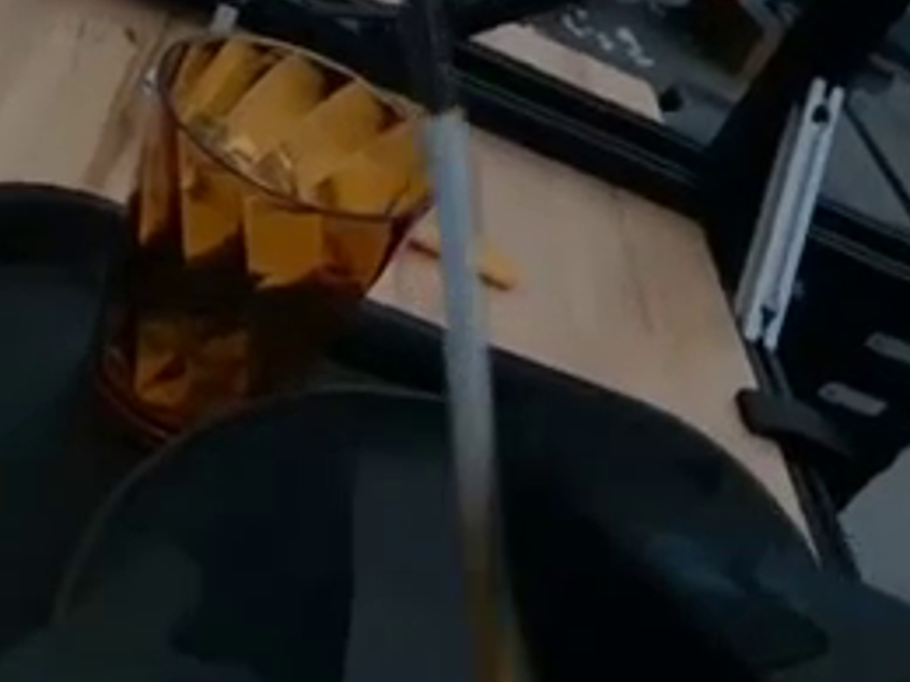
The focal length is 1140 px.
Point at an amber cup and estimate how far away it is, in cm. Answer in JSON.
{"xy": [278, 201], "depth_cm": 29.6}
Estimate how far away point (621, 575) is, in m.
0.076
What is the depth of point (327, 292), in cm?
32.1
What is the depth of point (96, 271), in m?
0.415
